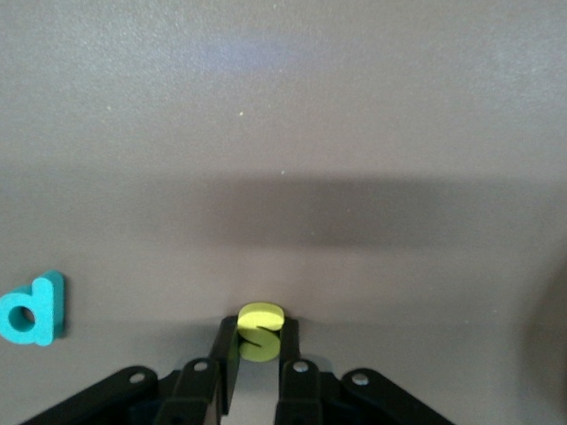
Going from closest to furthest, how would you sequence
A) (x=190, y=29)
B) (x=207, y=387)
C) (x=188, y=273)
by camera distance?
(x=207, y=387) < (x=190, y=29) < (x=188, y=273)

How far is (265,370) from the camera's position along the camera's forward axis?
163 millimetres

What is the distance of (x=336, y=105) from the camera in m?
0.139

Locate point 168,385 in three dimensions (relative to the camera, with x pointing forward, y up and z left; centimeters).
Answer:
(11.6, -5.7, 3.8)

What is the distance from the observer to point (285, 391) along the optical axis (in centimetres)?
10.5

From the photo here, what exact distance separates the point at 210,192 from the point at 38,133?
0.070 meters

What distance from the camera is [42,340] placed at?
146 millimetres

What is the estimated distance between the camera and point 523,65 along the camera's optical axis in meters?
0.138

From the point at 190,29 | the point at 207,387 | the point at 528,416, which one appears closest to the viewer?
the point at 207,387

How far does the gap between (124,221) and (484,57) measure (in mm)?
158

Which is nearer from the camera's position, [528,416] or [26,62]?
[26,62]

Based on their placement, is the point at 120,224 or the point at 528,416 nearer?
the point at 120,224

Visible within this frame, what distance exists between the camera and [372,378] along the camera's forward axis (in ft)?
0.357

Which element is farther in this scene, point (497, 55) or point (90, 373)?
point (90, 373)

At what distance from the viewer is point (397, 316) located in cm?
16.0

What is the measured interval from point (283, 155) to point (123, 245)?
0.076m

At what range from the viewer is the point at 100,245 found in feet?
0.486

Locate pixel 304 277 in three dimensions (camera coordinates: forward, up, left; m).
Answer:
(0.154, -0.028, -0.009)

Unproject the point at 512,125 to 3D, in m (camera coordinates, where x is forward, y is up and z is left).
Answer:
(0.143, 0.035, -0.094)

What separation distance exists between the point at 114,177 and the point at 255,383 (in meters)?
0.111

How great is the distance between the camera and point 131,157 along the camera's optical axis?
5.54 inches

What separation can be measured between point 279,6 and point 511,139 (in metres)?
0.107

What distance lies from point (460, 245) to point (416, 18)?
0.094 metres
